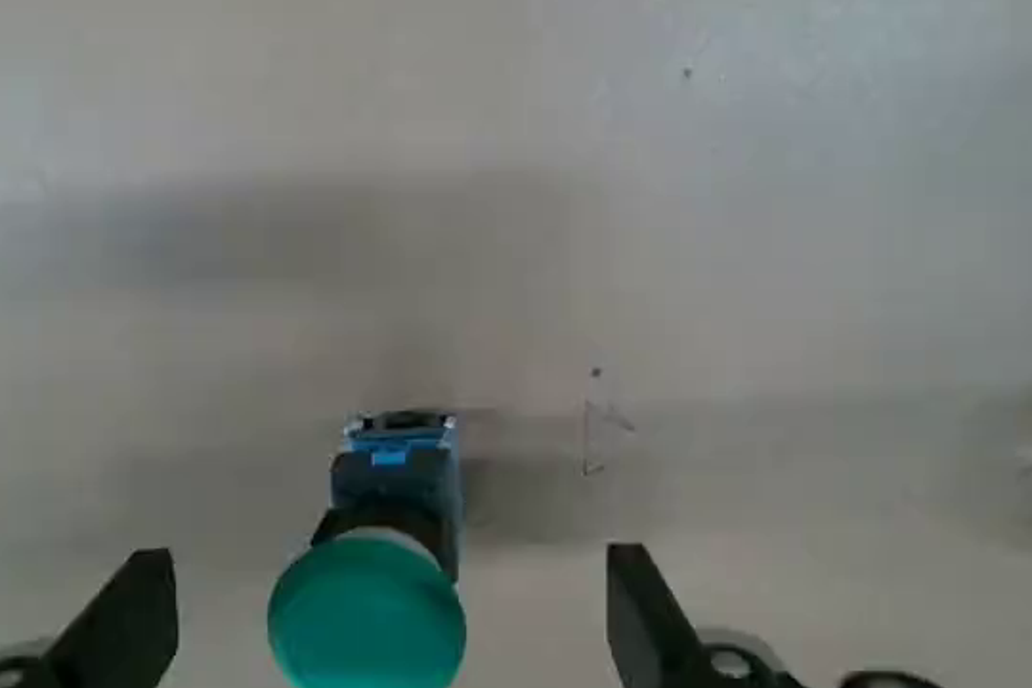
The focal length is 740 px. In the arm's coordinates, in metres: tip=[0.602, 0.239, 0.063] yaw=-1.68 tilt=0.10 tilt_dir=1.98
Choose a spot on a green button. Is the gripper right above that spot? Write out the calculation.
Green button: at (369, 625)
Spot straight below the gripper: (397, 551)
Offset right in the picture ≈ -0.002 m
Offset up in the picture ≈ -0.005 m
Picture right, in the arm's axes = (cos(yaw), sin(yaw)) = (cos(-1.68), sin(-1.68)) = (-0.109, -0.994)
Picture up, in the arm's axes = (-sin(yaw), cos(yaw)) = (0.994, -0.109)
Move = offset right × picture right + offset up × picture up = -0.002 × (-0.109, -0.994) + (-0.005) × (0.994, -0.109) = (-0.005, 0.003) m
Target = tip + move = (0.602, 0.239) + (-0.005, 0.003) = (0.597, 0.242) m
Distance to move = √((-0.005)² + 0.003²) = 0.006 m
Lined up (within 0.02 m)? 0.006 < 0.02, so yes
